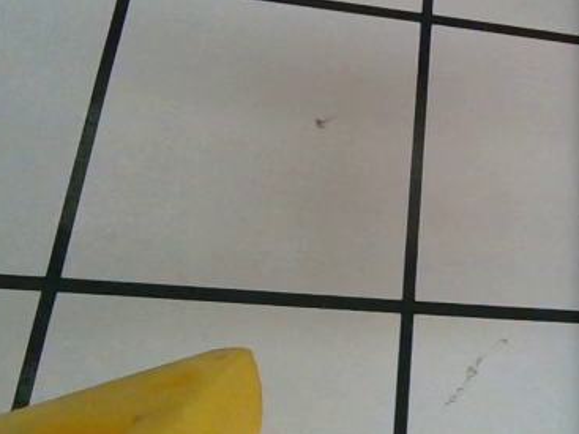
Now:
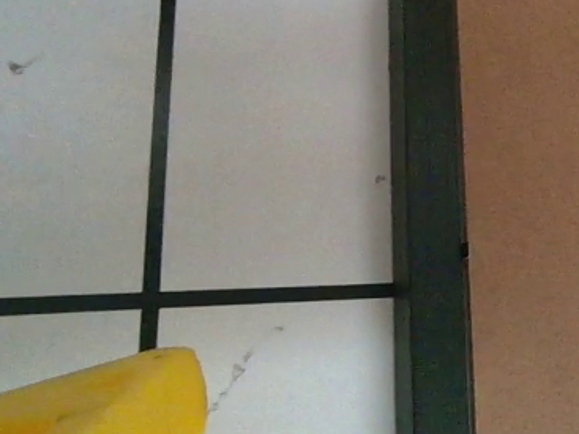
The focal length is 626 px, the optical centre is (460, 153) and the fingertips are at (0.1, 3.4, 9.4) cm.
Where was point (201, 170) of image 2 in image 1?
[446, 207]
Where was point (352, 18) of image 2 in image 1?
[567, 85]
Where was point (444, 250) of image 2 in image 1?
out of view
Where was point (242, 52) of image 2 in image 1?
[478, 113]
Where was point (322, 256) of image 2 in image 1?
[540, 284]
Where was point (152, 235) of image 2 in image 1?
[409, 256]
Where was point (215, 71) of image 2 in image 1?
[458, 128]
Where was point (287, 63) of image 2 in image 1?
[514, 122]
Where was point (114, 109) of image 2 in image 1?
[384, 156]
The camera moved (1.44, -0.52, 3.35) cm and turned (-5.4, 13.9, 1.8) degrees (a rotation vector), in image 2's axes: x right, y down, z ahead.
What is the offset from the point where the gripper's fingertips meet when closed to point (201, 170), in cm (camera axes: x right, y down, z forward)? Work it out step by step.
Same point in image 1: (446, 207)
Lens distortion: small
Without the rotation = (446, 207) rotated by (5.4, -13.9, -1.8) degrees = (291, 151)
Disparity in x = 291 − 201 = 90 px
Pixels from centre = 291 − 460 = -169 px
Depth = (focal length × move right − pixels from centre × move ahead) ÷ disparity = (626 × 1.44 − (-169) × 3.35) ÷ 90 = (901.44 − (-566.15)) ÷ 90 = 1467.59 ÷ 90 = 16.3 cm
Right of the camera = (x − centre x) × depth ÷ focal length = (201 − 460) × 16.3 ÷ 626 = -6.7 cm
Down from the camera = (y − centre y) × depth ÷ focal length = (170 − 153) × 16.3 ÷ 626 = 0.4 cm
Offset = (right, down, depth) − fingertips = (-6.7, 0.4, 16.3) − (0.1, 3.4, 9.4) = (-6.8, -3.0, 6.9) cm
Between the fingers? no
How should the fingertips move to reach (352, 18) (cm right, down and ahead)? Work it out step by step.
Same point in image 1: (567, 85)
Lens distortion: small
Without the rotation = (567, 85) rotated by (5.4, -13.9, -1.8) degrees = (411, 24)
Disparity in x = 411 − 352 = 59 px
Pixels from centre = 411 − 460 = -49 px
Depth = (focal length × move right − pixels from centre × move ahead) ÷ disparity = (626 × 1.44 − (-49) × 3.35) ÷ 59 = (901.44 − (-164.15)) ÷ 59 = 1065.59 ÷ 59 = 18.1 cm
Right of the camera = (x − centre x) × depth ÷ focal length = (352 − 460) × 18.1 ÷ 626 = -3.1 cm
Down from the camera = (y − centre y) × depth ÷ focal length = (18 − 153) × 18.1 ÷ 626 = -3.9 cm
Offset = (right, down, depth) − fingertips = (-3.1, -3.9, 18.1) − (0.1, 3.4, 9.4) = (-3.2, -7.3, 8.7) cm
Between the fingers? no
